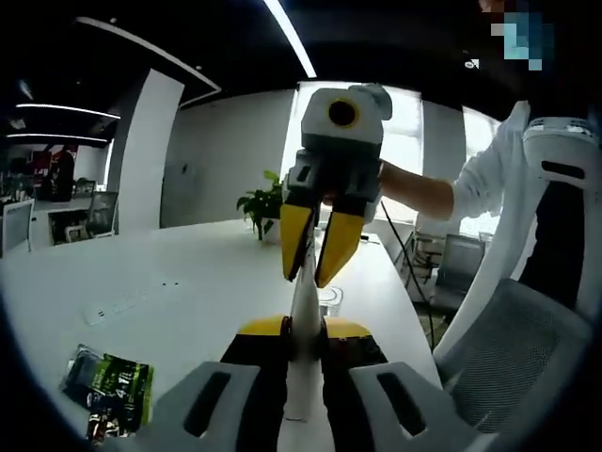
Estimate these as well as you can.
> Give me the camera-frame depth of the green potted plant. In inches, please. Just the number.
36.8
